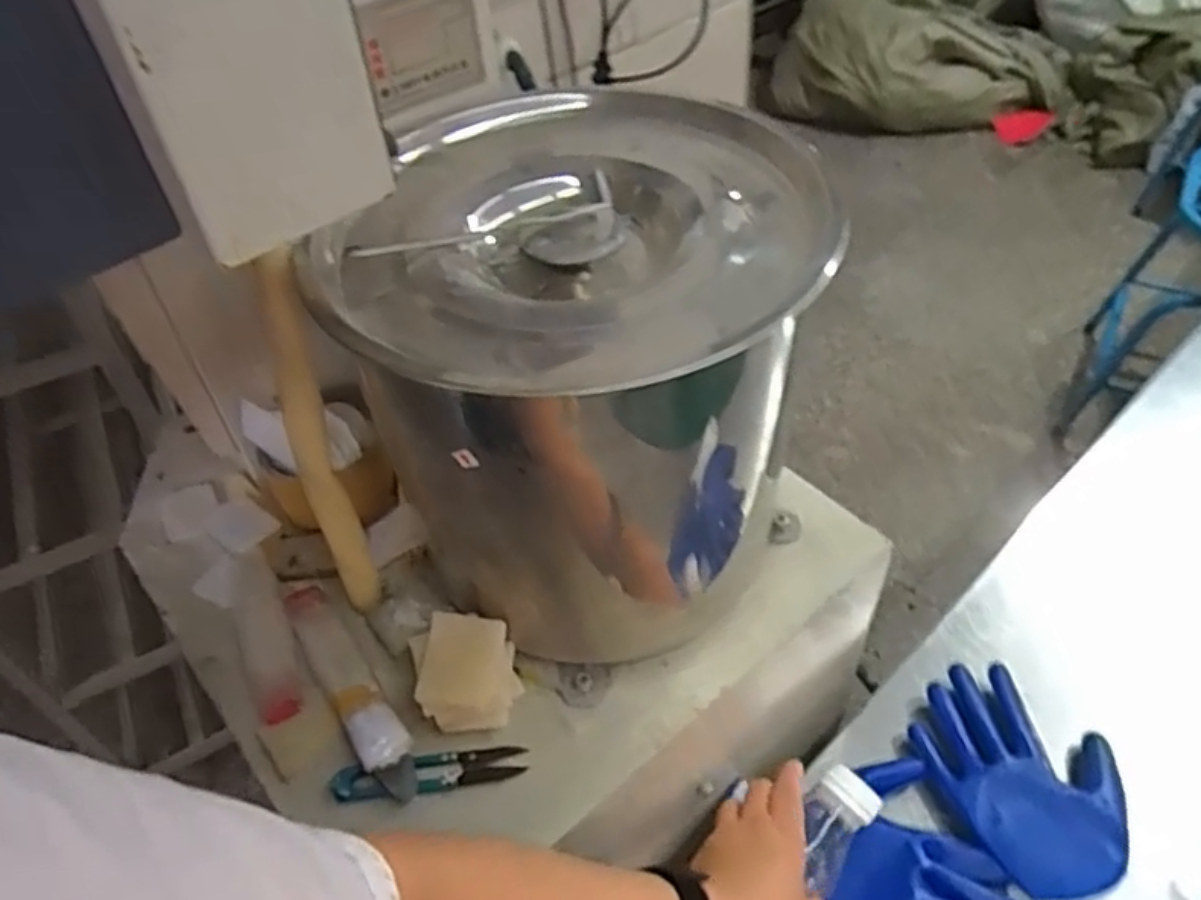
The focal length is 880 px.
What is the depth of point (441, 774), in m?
0.493
